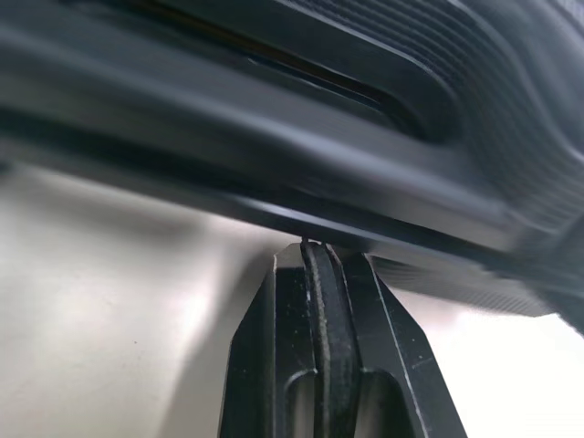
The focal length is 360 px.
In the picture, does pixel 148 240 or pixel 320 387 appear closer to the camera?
pixel 320 387

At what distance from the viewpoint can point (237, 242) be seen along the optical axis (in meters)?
0.097

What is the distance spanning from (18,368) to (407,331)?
76 millimetres

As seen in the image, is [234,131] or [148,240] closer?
[234,131]

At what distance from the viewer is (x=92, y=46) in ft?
0.197

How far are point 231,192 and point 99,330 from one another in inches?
1.84

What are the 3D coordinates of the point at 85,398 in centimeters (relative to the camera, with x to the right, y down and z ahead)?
(-4.3, 3.7, 7.3)

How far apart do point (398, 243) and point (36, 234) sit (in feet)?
0.260

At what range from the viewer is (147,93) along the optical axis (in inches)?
2.37

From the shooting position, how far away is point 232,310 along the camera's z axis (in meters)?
0.090

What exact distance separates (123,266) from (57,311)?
1.6cm

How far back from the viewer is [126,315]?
0.082m

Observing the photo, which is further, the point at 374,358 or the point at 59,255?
the point at 59,255

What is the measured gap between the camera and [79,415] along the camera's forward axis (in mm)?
72

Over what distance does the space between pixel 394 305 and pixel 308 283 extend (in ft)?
0.052

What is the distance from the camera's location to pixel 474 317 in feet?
0.407

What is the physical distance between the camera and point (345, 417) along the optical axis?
2.22 inches

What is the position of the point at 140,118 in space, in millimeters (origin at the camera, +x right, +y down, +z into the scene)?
(-27, -18, 62)

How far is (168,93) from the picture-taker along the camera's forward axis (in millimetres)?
61

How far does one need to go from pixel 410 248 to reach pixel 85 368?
0.234 feet

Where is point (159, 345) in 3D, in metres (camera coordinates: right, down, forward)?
(-0.031, 0.029, 0.081)
